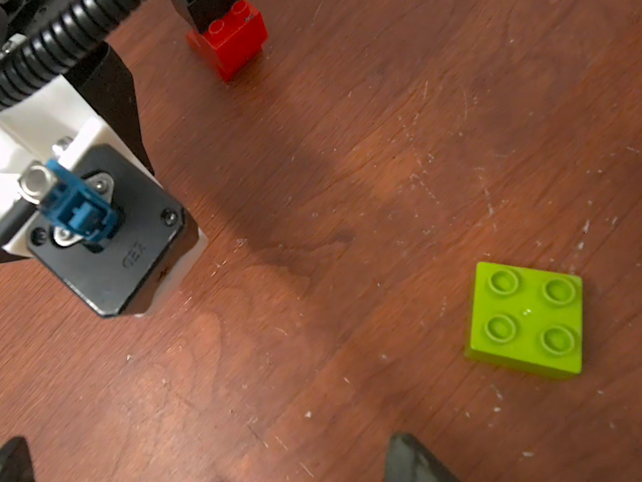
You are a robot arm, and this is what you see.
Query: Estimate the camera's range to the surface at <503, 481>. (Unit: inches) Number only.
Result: 6.9
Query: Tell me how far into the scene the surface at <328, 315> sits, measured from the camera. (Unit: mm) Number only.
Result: 201
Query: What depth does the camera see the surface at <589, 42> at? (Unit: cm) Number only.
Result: 22.8
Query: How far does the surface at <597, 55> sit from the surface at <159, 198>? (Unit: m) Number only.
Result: 0.212
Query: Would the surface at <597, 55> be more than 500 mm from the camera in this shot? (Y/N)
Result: N.
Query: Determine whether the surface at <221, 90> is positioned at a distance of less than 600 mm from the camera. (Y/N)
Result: Y.
